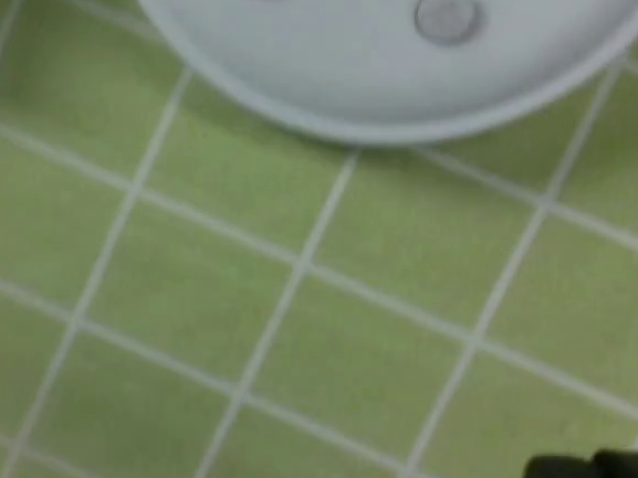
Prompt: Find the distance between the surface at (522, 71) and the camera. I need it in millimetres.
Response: 227 millimetres

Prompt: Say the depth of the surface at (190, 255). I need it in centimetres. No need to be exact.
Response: 26 centimetres

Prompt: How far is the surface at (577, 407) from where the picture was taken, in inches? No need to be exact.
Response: 10 inches

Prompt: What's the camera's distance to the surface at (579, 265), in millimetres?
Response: 260 millimetres

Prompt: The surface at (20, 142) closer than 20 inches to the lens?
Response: yes

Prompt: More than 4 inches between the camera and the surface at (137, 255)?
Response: yes

